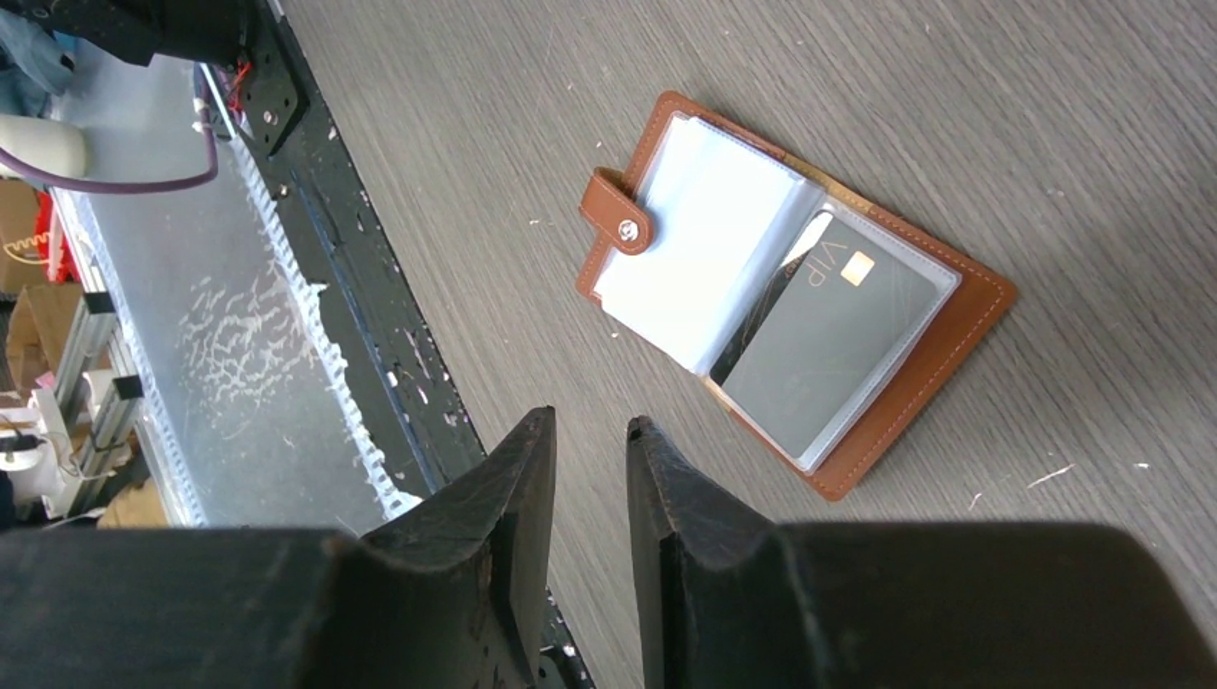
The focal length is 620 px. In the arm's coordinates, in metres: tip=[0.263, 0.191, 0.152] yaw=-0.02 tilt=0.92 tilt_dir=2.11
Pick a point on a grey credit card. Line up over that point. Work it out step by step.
Grey credit card: at (847, 307)
Going straight down, the gripper lands at: (769, 361)
Error right in the picture ≈ 0.030 m
Error up in the picture ≈ 0.024 m
Picture right, in the arm's axes = (cos(yaw), sin(yaw)) = (cos(-0.02), sin(-0.02)) = (1.000, -0.020)
Picture up, in the arm's axes = (-sin(yaw), cos(yaw)) = (0.020, 1.000)
Move = error right · picture right + error up · picture up = 0.030 · (1.000, -0.020) + 0.024 · (0.020, 1.000) = (0.030, 0.023) m
New position = tip + move = (0.263, 0.191) + (0.030, 0.023) = (0.293, 0.214) m
Length of the move = √(0.030² + 0.023²) = 0.038 m
Lined up to begin with (within 0.02 m)? 0.038 ≥ 0.02, so no
